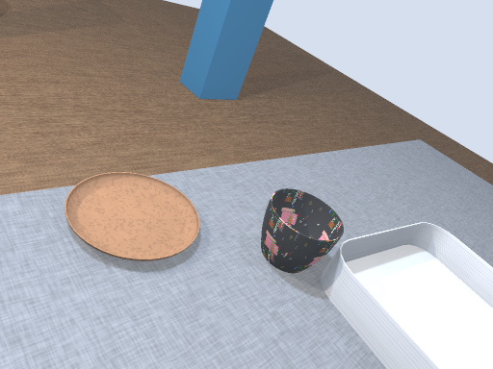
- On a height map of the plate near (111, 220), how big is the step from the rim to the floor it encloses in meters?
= 0.01
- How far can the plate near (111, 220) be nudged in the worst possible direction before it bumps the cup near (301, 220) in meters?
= 0.08
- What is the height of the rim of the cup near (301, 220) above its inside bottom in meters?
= 0.06
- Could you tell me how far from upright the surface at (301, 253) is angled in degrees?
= 9
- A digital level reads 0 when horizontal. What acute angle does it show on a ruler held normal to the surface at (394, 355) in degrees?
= 0
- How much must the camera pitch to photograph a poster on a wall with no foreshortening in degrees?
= 30
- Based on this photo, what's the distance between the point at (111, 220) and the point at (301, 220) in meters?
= 0.24
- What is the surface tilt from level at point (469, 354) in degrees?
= 0
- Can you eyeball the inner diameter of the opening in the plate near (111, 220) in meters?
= 0.15
